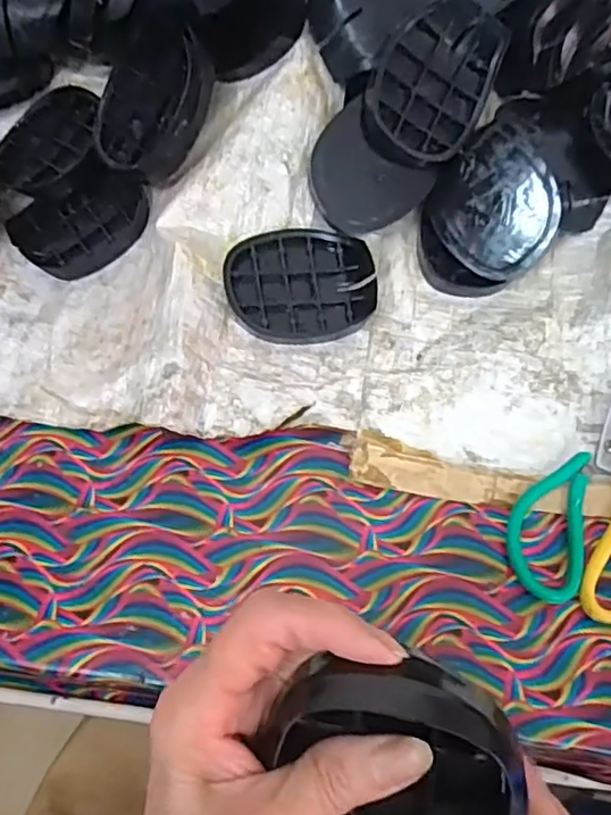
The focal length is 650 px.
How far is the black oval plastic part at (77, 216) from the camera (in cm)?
54.3
